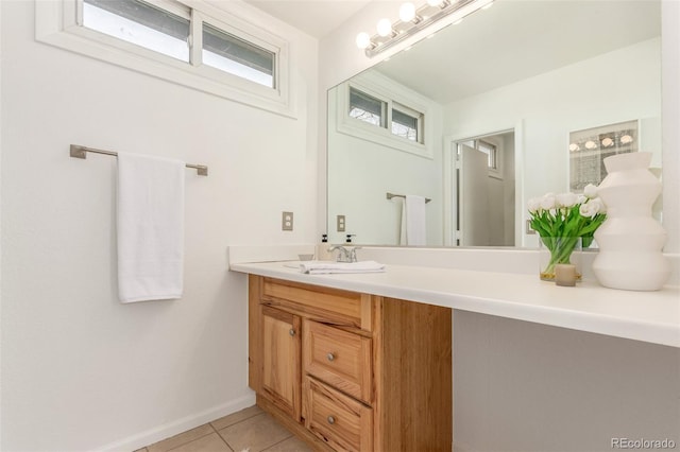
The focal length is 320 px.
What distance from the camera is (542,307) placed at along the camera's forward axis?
63cm

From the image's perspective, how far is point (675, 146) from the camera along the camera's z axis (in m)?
0.91

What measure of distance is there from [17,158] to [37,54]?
41cm

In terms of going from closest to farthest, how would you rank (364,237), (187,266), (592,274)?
(592,274)
(187,266)
(364,237)

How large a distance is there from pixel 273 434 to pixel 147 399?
23.1 inches

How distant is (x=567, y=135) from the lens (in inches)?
43.8

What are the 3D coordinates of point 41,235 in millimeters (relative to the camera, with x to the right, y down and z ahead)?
(-1123, 34, 1193)

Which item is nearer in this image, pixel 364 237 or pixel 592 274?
pixel 592 274

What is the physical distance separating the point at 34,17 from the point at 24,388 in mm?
1383

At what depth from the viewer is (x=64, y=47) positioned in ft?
4.07

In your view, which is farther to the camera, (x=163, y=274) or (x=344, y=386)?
(x=163, y=274)

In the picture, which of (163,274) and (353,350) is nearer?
(353,350)

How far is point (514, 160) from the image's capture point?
48.4 inches

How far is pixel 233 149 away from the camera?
1713mm

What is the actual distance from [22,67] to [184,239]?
85 cm

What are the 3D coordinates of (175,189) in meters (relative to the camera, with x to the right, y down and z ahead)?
(-0.75, -0.17, 1.44)

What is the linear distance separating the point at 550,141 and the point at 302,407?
142 cm

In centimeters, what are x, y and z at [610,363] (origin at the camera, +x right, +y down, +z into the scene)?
(84, 43, 98)

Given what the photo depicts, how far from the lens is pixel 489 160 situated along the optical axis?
1302 mm

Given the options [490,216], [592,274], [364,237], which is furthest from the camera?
[364,237]

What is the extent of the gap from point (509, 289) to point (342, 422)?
75 centimetres

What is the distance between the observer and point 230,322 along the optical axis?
5.56 feet

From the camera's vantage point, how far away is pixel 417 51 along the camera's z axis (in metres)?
1.59
